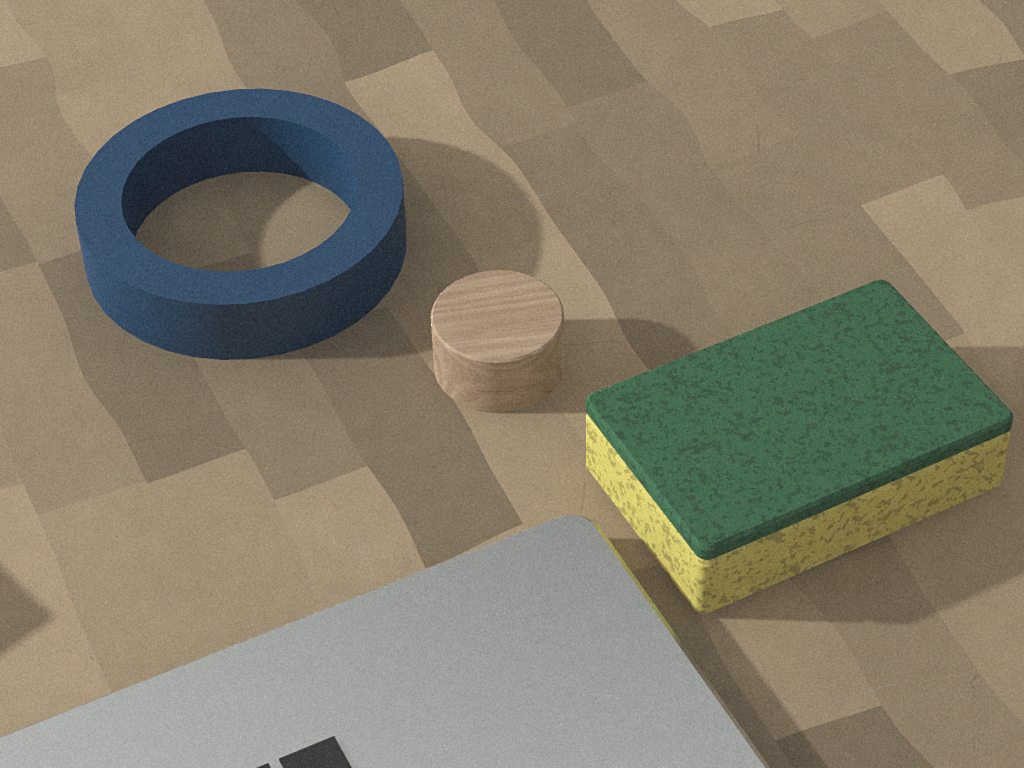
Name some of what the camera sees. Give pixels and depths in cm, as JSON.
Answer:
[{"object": "cylinder", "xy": [498, 340], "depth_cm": 74.3}, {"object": "sponge", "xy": [795, 443], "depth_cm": 70.0}]

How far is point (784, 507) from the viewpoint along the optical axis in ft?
2.24

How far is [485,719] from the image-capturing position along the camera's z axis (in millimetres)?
656

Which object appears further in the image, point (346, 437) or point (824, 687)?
point (346, 437)

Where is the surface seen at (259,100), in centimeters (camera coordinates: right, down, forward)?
(-8.5, -9.5, 82.4)

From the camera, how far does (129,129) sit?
2.673ft

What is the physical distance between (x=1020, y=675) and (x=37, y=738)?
0.882 feet

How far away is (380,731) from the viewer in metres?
0.65

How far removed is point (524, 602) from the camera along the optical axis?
68.4 centimetres

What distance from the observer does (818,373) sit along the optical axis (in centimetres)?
71.9

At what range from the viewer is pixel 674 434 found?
2.307 feet

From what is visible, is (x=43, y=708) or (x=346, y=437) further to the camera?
(x=346, y=437)

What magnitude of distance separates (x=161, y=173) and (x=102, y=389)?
91 millimetres

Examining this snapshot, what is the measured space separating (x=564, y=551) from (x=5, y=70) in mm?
311

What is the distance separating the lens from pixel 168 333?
2.522 ft

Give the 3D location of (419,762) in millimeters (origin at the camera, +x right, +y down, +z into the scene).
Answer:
(-24, 100, 647)

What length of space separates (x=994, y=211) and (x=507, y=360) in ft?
0.61

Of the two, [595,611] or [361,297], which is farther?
[361,297]
